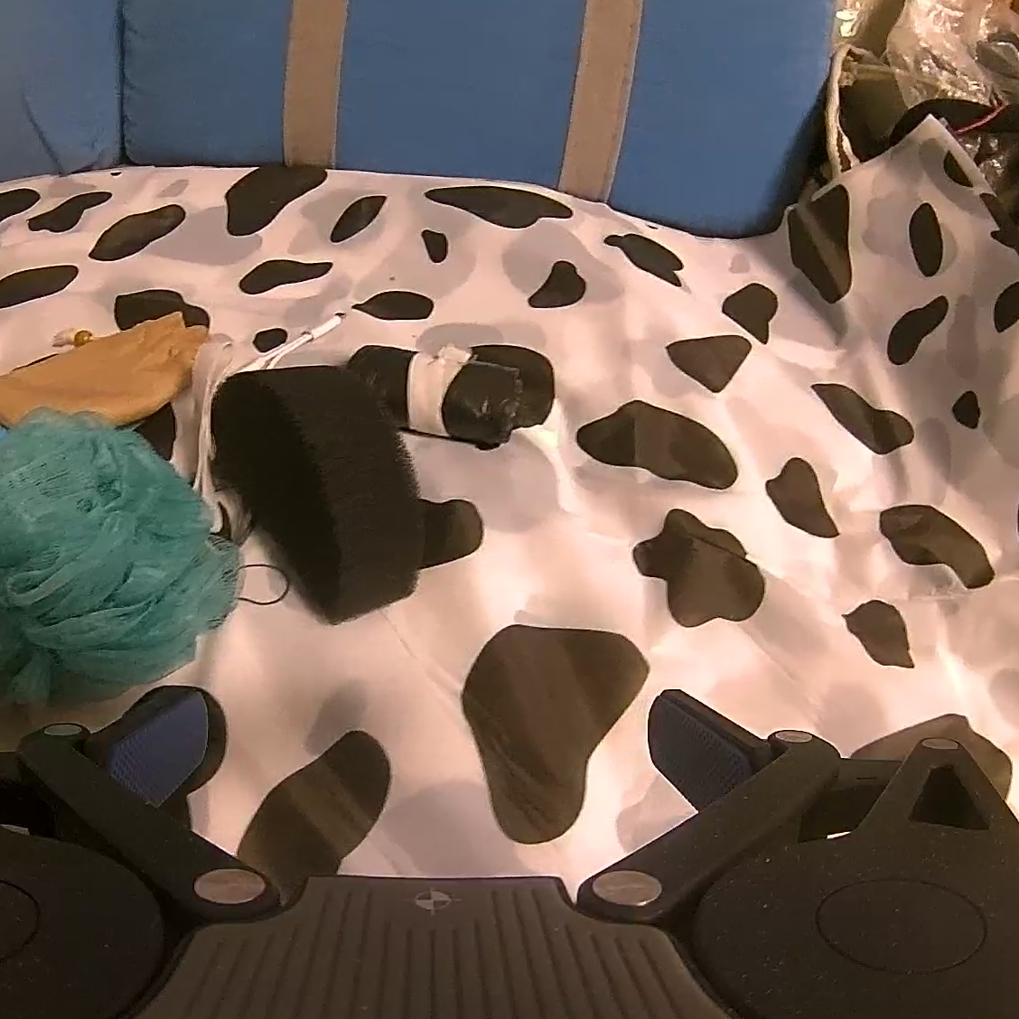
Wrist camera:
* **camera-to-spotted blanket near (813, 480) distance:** 337 mm
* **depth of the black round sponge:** 239 mm
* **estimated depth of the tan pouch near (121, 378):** 321 mm
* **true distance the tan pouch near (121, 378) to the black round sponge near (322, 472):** 158 mm
